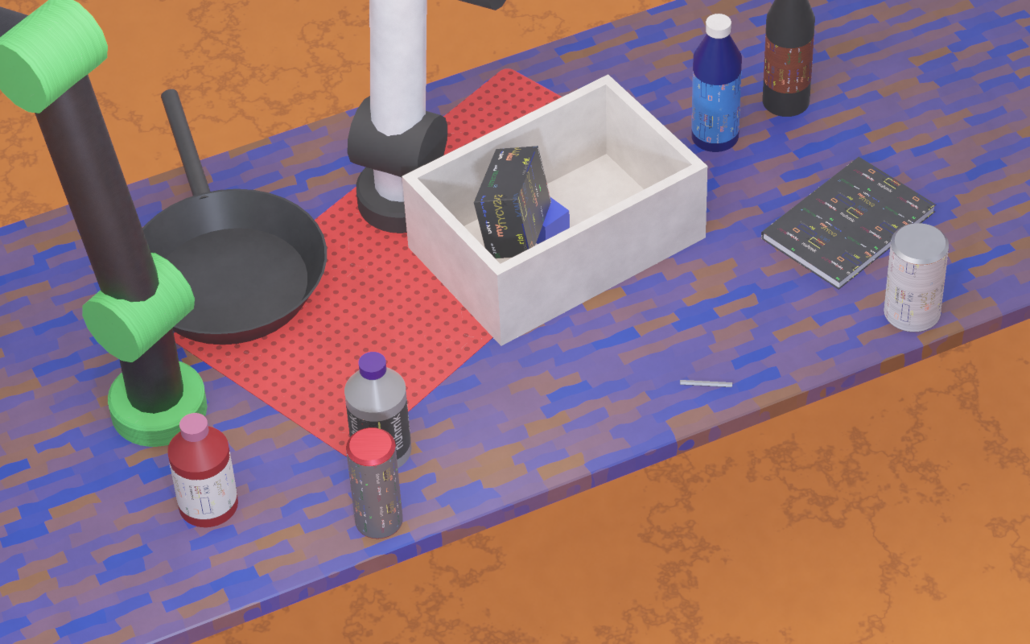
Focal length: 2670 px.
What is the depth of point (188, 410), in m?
3.034
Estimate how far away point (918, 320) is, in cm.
310.6
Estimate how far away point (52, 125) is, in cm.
275.0
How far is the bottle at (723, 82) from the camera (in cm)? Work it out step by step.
Actual span ~ 5.8 cm
Edge pixels: (693, 82), (740, 83)
Span in pixels = sqrt((740 - 693)**2 + (83 - 82)**2) = 47 px
Distance = focal length * actual span / span in pixels = 2670 * 5.8 / 47 = 329.5 cm
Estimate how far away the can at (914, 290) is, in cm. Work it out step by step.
Actual span ~ 13.1 cm
Edge pixels: (910, 331), (922, 223)
Span in pixels = sqrt((922 - 910)**2 + (331 - 223)**2) = 109 px
Distance = focal length * actual span / span in pixels = 2670 * 13.1 / 109 = 320.9 cm
